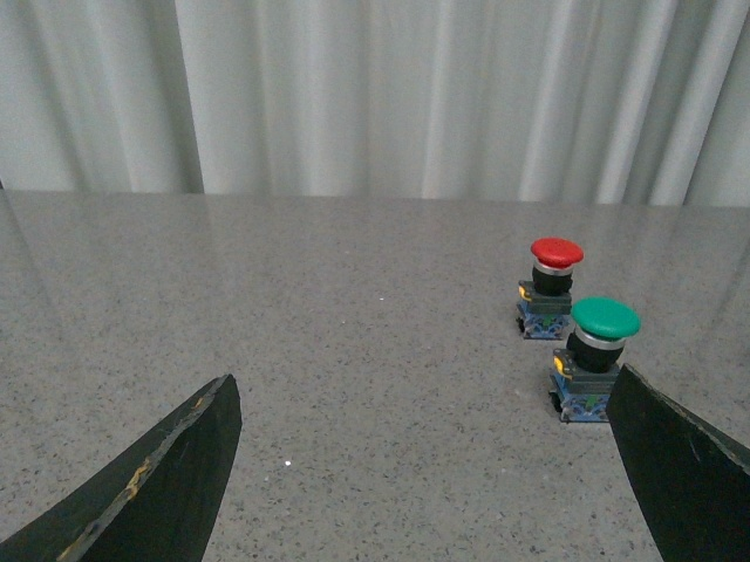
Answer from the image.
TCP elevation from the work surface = 15.4 centimeters.
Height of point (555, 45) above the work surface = 20.6 centimeters.
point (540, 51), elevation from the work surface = 19.8 centimeters.
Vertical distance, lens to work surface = 21.9 centimeters.
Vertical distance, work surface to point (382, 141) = 7.9 centimeters.
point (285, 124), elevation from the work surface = 10.1 centimeters.
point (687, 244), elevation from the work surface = 0.0 centimeters.
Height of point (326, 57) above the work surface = 18.8 centimeters.
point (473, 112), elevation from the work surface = 12.2 centimeters.
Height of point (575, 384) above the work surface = 3.3 centimeters.
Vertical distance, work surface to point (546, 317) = 2.0 centimeters.
